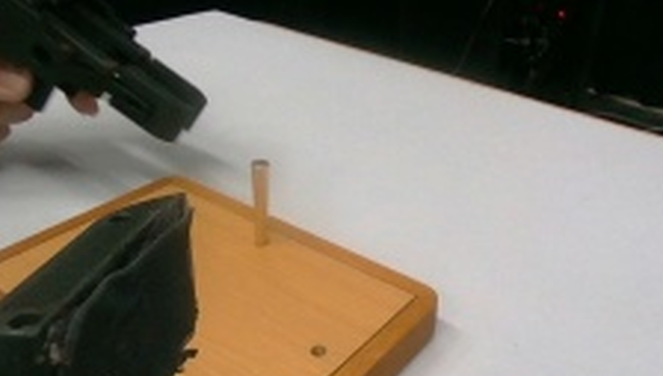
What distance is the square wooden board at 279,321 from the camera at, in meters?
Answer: about 0.252m
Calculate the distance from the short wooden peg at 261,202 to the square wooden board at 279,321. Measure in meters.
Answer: about 0.067m
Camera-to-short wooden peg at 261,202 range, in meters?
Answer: about 0.300m
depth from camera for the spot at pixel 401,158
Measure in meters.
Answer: about 0.427m
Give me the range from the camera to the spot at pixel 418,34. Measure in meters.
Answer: about 1.686m
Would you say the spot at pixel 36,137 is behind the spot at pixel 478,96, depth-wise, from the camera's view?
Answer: nope
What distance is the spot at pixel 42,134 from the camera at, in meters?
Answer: about 0.456m
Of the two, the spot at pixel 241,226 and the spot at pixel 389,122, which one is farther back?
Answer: the spot at pixel 389,122
